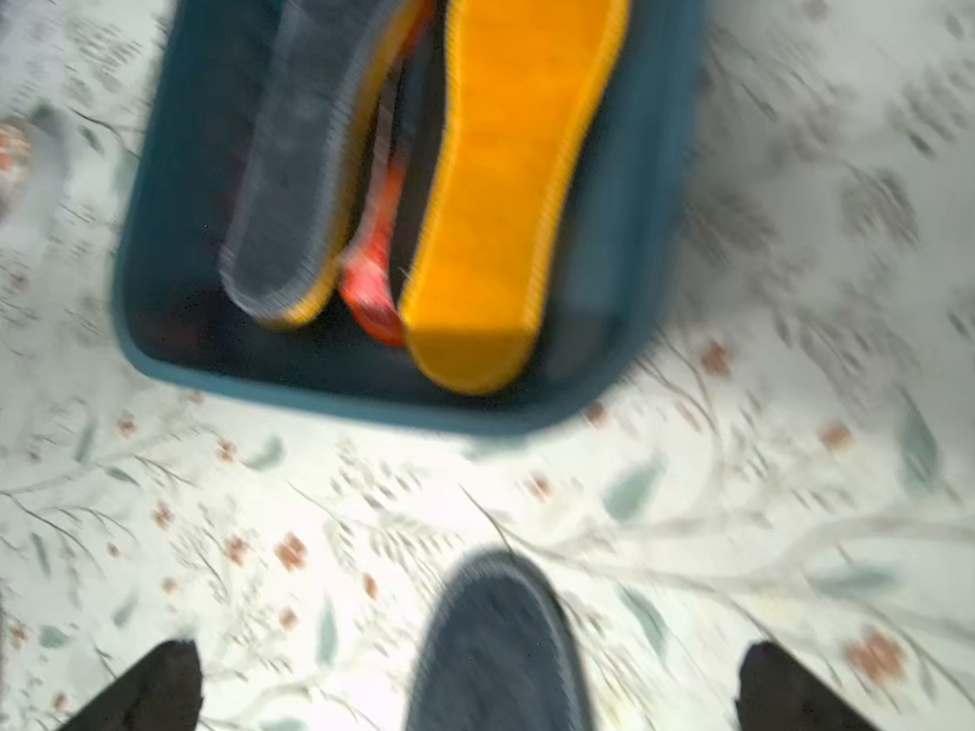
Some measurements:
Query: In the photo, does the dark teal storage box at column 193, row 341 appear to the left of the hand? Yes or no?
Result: yes
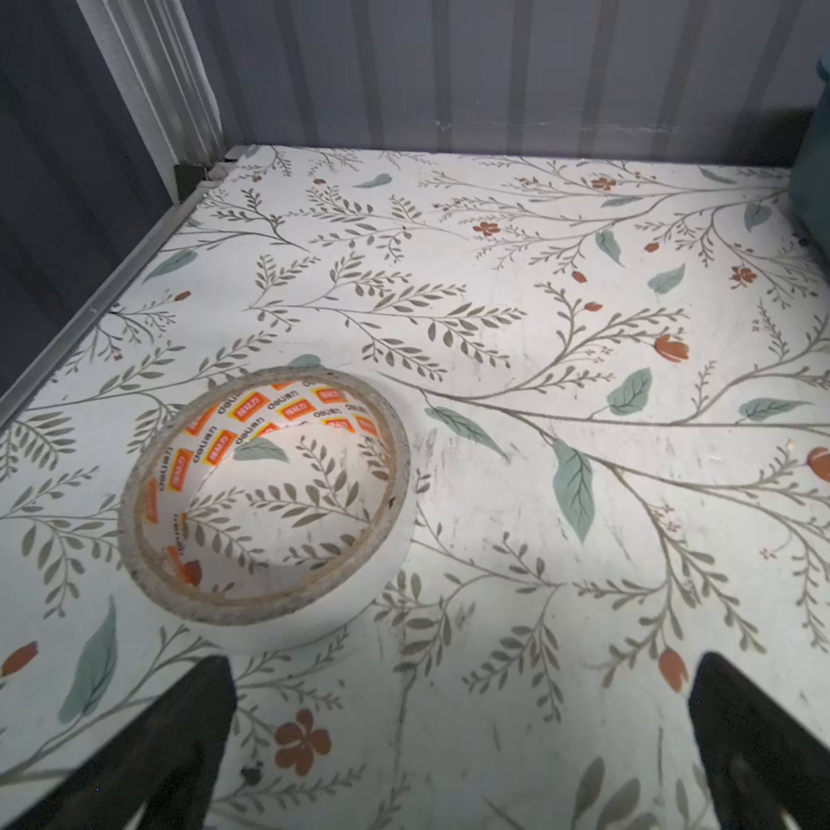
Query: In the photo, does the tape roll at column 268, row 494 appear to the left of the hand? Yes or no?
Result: yes
